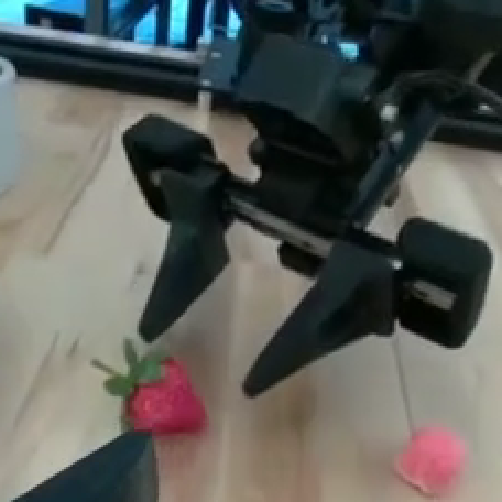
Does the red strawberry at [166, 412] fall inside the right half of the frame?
no

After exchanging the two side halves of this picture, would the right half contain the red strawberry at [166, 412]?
yes

